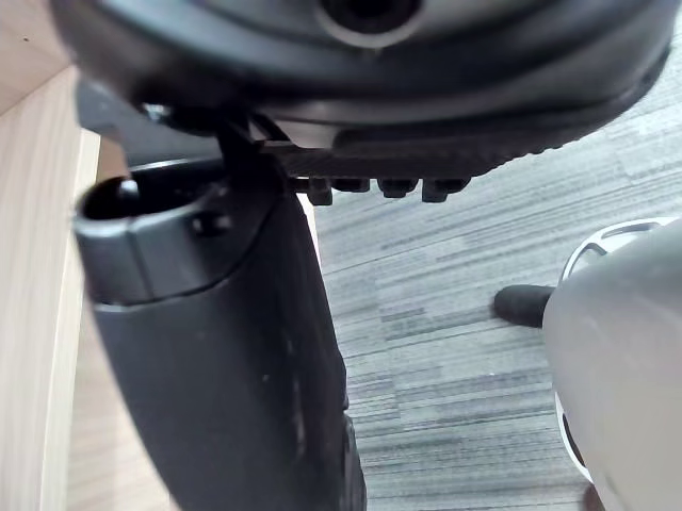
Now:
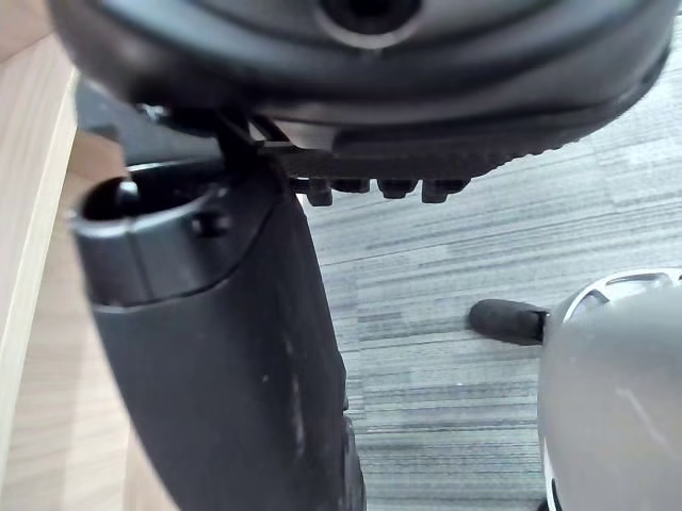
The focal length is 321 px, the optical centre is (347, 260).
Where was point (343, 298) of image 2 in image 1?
[364, 300]
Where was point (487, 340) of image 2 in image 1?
[514, 327]
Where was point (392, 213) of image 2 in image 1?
[404, 211]
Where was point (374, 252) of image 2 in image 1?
[390, 252]
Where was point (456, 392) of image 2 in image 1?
[489, 382]
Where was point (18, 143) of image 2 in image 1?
[47, 182]
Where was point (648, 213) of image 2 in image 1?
[664, 182]
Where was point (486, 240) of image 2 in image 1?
[502, 227]
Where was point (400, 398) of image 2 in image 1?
[432, 394]
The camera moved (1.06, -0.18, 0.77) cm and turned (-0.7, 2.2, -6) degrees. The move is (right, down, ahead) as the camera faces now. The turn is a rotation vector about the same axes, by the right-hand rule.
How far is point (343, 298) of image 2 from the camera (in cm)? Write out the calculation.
Same point in image 1: (364, 300)
Lens distortion: small
Without the rotation = (364, 300) rotated by (0.7, -2.2, 6) degrees = (348, 297)
Shift in x = 348 - 343 = 5 px, too small to triangulate
Estimated depth ≈ 66.4 cm
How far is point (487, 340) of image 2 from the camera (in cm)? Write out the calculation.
Same point in image 1: (514, 327)
Lens distortion: small
Without the rotation = (514, 327) rotated by (0.7, -2.2, 6) degrees = (491, 338)
Shift in x = 491 - 487 = 4 px, too small to triangulate
Estimated depth ≈ 55.2 cm
